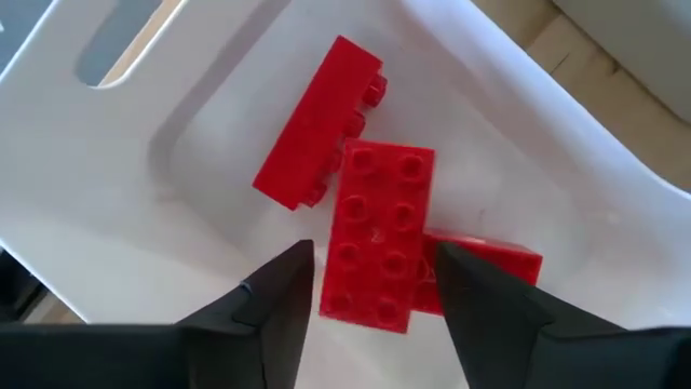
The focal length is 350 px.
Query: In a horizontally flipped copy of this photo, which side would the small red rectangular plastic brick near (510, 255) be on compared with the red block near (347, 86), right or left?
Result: Left.
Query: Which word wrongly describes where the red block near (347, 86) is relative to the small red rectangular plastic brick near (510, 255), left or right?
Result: Right.
